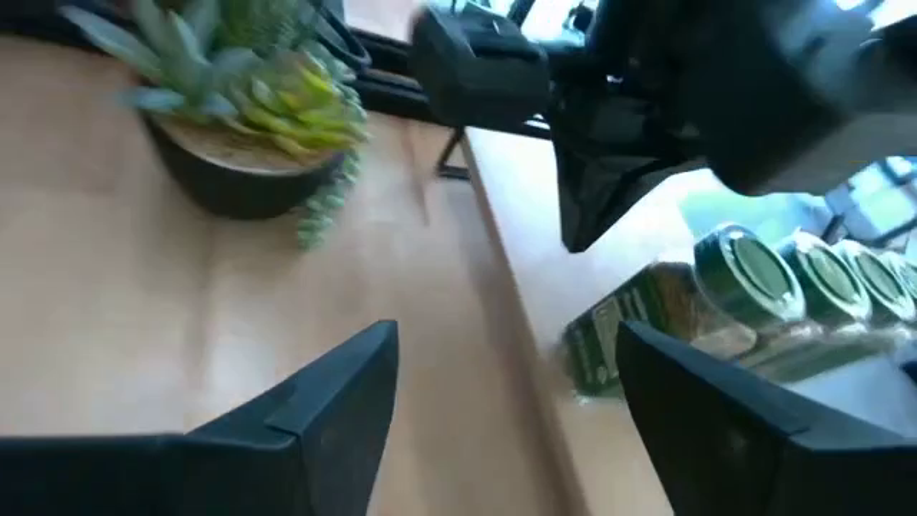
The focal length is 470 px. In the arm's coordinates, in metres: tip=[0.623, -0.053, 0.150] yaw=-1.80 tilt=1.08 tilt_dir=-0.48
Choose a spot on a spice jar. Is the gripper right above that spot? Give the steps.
Spice jar: at (714, 294)
Spot straight below the gripper: (354, 479)
Error right in the image ≈ 0.100 m
Error up in the image ≈ 0.047 m
Image right, in the arm's axes = (cos(yaw), sin(yaw)) = (cos(-1.80), sin(-1.80)) = (-0.227, -0.974)
Image up, in the arm's axes = (-sin(yaw), cos(yaw)) = (0.974, -0.227)
Move = error right × image right + error up × image up = 0.100 × (-0.227, -0.974) + 0.047 × (0.974, -0.227) = (0.023, -0.108) m
Target = tip + move = (0.623, -0.053) + (0.023, -0.108) = (0.646, -0.161) m
Length of the move = √(0.023² + (-0.108)²) = 0.110 m
Lined up (within 0.02 m)? 0.110 ≥ 0.02, so no
